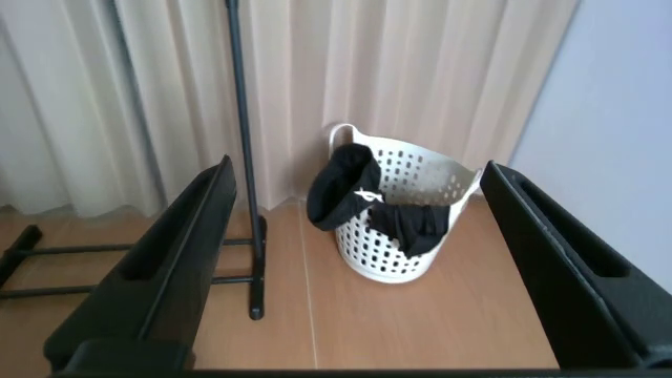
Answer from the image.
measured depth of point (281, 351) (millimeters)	876
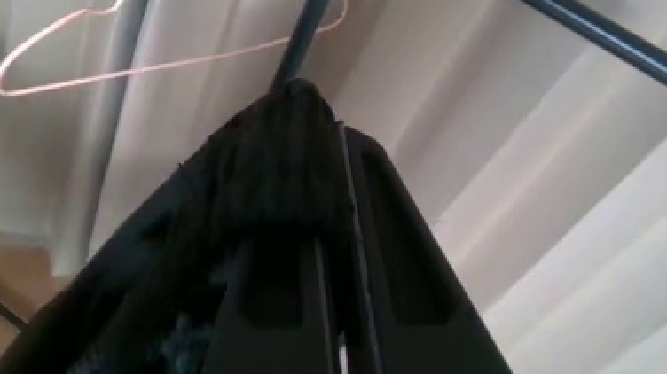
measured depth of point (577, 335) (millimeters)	923
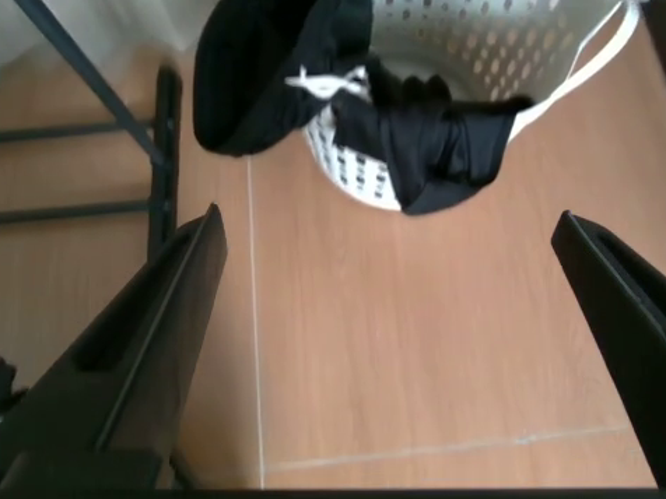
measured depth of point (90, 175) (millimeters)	834
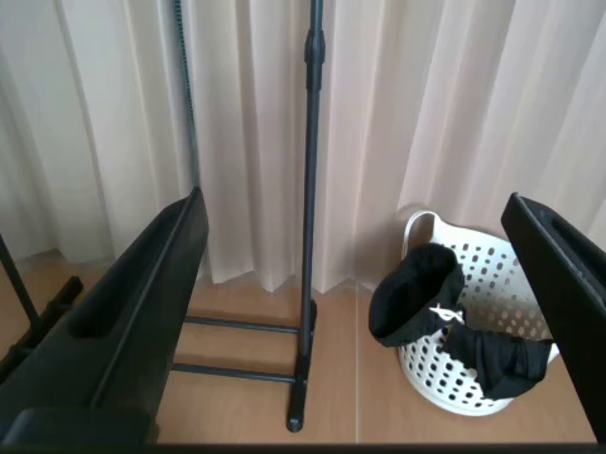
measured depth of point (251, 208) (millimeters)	1202
